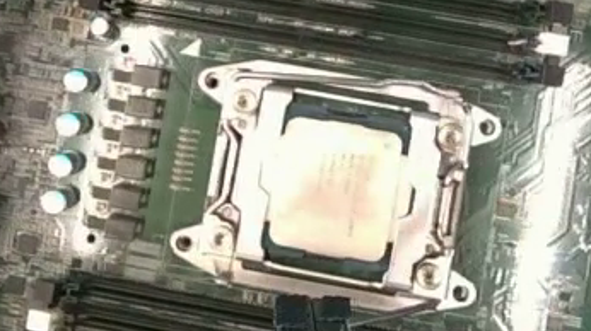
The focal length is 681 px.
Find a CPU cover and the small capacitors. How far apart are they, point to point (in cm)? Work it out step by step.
CPU cover: at (436, 202), depth ≈ 22.3 cm
Small capacitors: at (69, 123), depth ≈ 22.7 cm
Offset across the image ≈ 12.4 cm
Depth offset = 22.7 - 22.3 = 0.4 cm
Straight-line distance = √(offset across the image² + depth offset²) = √(12.4² + 0.4²) = 12.4 cm
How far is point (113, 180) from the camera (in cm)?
23.2
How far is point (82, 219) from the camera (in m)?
0.233
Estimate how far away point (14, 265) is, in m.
0.233
